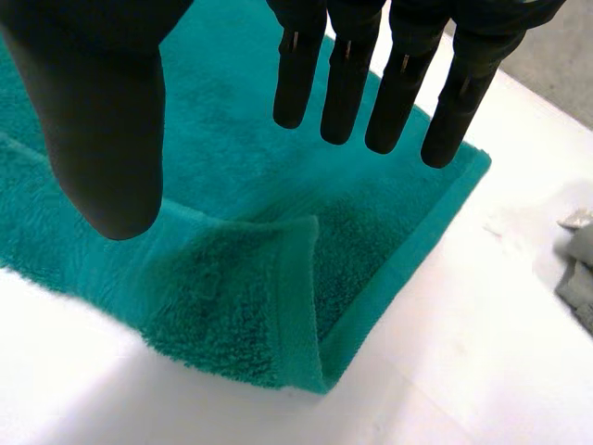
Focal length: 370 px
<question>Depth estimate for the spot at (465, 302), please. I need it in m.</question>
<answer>It's 0.224 m away.</answer>
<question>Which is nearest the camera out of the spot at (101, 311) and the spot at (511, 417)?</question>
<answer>Going with the spot at (101, 311).</answer>
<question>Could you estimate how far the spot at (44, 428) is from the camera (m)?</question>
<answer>Roughly 0.139 m from the viewpoint.</answer>
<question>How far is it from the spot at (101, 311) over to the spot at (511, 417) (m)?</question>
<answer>Straight line: 0.212 m.</answer>
